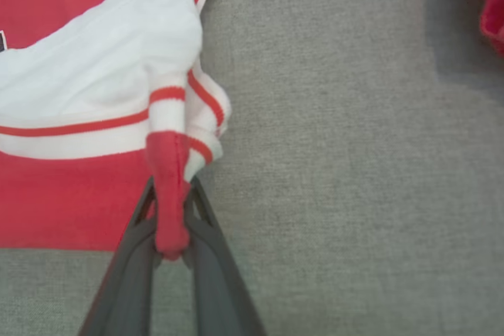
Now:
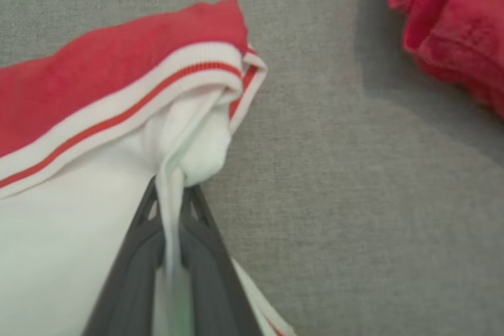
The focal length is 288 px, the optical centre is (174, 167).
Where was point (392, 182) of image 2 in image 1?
[471, 166]
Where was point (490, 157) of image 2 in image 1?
out of view
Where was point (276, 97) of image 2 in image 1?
[347, 85]
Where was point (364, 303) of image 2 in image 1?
[444, 285]
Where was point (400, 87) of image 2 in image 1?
[476, 71]
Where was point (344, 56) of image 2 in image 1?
[415, 41]
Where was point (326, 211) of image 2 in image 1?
[403, 196]
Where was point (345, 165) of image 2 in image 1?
[422, 150]
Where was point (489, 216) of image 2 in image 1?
out of view
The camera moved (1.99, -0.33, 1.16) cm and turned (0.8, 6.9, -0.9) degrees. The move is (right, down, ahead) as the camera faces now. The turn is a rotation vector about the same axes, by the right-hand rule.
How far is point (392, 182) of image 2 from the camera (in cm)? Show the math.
In image 1: (471, 166)
Lens distortion: too large to triangulate
Depth by eye ≈ 12.8 cm
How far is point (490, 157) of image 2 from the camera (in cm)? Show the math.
In image 1: out of view, so can't triangulate
Depth by eye ≈ 12.8 cm
